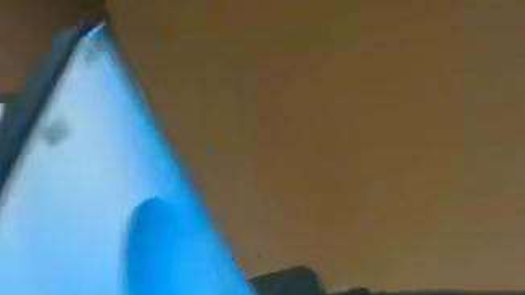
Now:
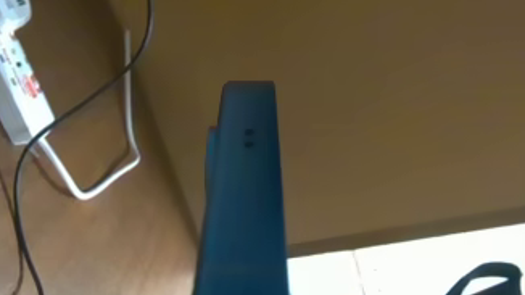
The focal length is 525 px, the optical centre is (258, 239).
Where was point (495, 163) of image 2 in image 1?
out of view
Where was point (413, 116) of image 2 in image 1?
[418, 269]
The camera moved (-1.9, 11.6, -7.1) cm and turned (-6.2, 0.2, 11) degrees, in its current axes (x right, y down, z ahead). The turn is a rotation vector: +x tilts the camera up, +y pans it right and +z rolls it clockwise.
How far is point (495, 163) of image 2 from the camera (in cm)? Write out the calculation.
In image 1: out of view, so can't triangulate
Depth: about 89.6 cm
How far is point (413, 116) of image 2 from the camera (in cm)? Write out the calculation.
In image 1: (418, 269)
Lens distortion: small
Corrected for the turn = (418, 269) rotated by (6.2, -0.2, -11) degrees = (414, 181)
Shift in y = 181 - 116 = 65 px
Pixels from centre = 181 - 239 = -58 px
Depth = (focal length * move down - pixels from centre * move ahead) / shift = (525 * 11.6 - (-58) * (-7.1)) / 65 = (6090 - 411.8) / 65 = 5678.2 / 65 = 87.4 cm
